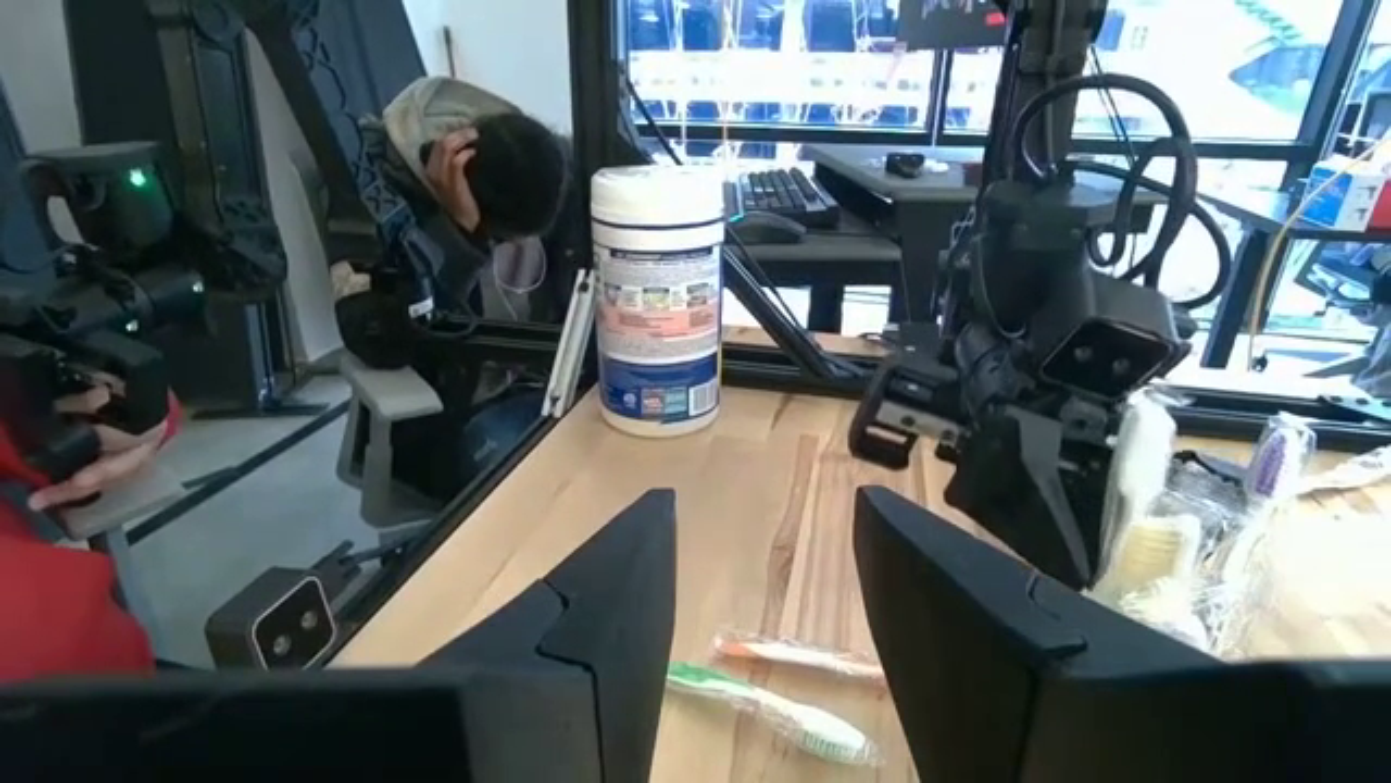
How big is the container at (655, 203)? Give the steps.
Real size ≈ 21.6 cm
Edge pixels: (658, 166), (658, 436)
Size in the image = 436 - 166 = 270 px
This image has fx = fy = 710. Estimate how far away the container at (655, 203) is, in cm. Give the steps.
Depth = focal length * real size / size in the image = 710 * 21.6 / 270 = 56.8 cm
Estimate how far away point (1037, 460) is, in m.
0.29
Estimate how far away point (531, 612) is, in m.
0.07
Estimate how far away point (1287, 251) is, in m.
2.09
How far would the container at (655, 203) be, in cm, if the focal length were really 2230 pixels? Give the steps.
Depth = focal length * real size / size in the image = 2230 * 21.6 / 270 = 178.4 cm
